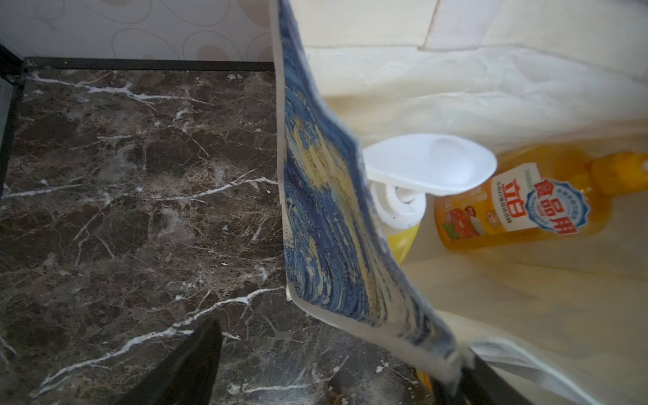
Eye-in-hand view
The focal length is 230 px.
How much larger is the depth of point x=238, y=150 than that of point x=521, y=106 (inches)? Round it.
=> 8
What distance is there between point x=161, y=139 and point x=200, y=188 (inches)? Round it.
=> 4
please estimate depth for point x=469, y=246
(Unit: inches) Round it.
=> 14
